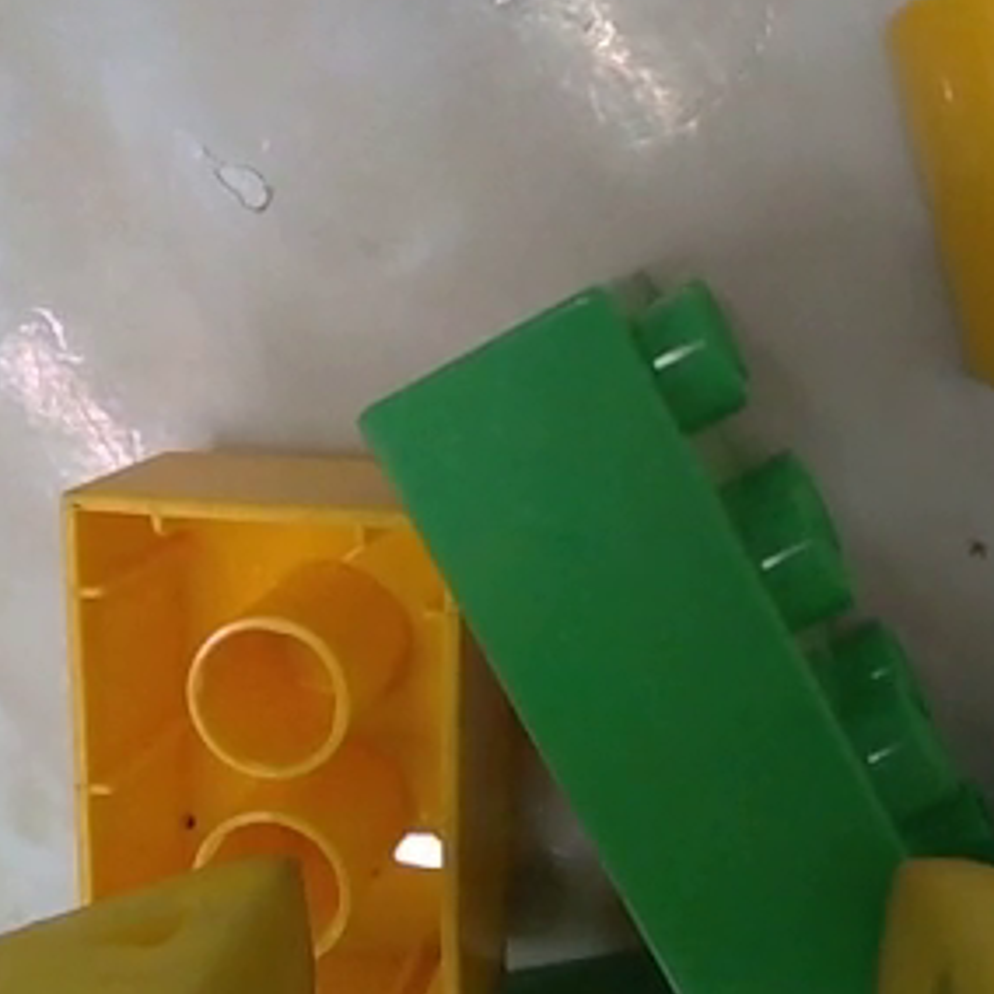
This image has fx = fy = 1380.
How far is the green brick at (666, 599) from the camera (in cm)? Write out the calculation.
Physical span ≈ 5.0 cm
Edge pixels: (518, 330), (873, 973)
Apparent span = √((873 - 518)² + (973 - 330)²) = 734 px
Depth = focal length · physical span / apparent span = 1380 · 5.0 / 734 = 9.4 cm
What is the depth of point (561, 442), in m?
0.09
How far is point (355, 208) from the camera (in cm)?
12.2
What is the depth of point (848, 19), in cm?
11.5
